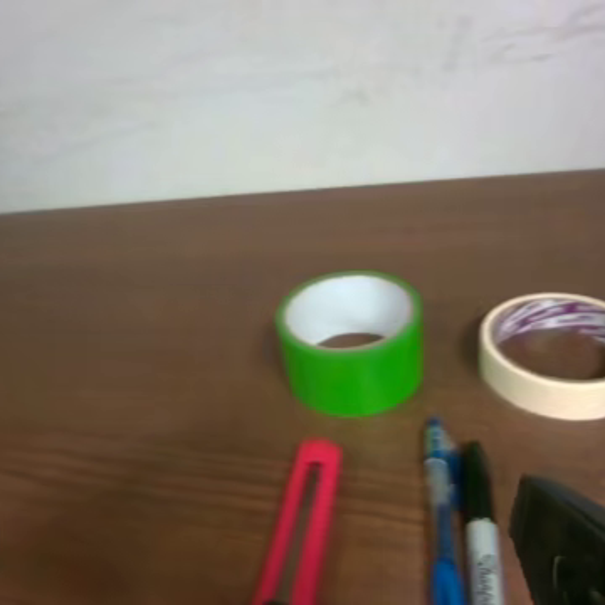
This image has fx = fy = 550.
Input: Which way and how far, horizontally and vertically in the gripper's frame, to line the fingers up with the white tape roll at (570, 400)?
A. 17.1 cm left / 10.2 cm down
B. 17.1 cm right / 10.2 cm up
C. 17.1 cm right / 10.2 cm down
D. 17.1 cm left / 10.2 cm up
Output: C
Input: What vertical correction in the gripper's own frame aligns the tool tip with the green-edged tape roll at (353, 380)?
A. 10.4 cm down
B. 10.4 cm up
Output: A
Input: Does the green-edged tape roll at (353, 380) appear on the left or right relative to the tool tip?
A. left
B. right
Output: B
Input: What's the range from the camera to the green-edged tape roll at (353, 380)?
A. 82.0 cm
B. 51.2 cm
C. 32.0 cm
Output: C
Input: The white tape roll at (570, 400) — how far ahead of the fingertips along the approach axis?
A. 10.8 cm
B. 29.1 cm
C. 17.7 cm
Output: C
